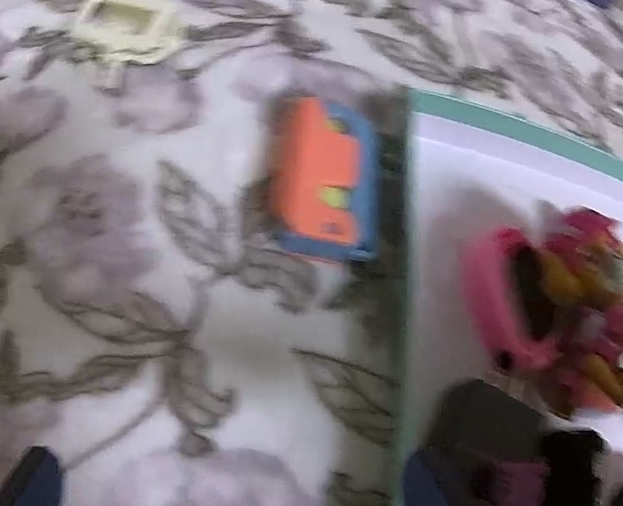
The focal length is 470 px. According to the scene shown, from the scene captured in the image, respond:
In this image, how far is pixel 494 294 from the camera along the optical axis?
0.166 m

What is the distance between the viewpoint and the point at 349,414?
17.1cm

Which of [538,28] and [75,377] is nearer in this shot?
[75,377]

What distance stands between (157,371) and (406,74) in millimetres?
203

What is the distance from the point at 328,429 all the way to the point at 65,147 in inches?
6.68

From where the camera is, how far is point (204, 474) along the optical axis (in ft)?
0.498

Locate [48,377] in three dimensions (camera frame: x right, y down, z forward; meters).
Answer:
(-0.099, 0.046, 0.154)

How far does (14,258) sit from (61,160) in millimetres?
51

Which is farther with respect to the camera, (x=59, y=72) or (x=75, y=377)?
(x=59, y=72)

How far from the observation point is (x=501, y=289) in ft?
0.546

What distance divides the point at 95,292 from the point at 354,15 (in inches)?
8.64

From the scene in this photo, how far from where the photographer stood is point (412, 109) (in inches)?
7.77

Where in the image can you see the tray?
[414,384]

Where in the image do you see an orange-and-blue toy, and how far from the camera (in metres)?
(328, 181), 0.187 metres

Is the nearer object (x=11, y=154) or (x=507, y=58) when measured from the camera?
(x=11, y=154)

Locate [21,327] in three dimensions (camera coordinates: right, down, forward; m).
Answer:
(-0.113, 0.027, 0.159)

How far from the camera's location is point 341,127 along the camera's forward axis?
0.673 feet

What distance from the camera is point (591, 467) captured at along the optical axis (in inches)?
5.46

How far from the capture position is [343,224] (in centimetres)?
18.0
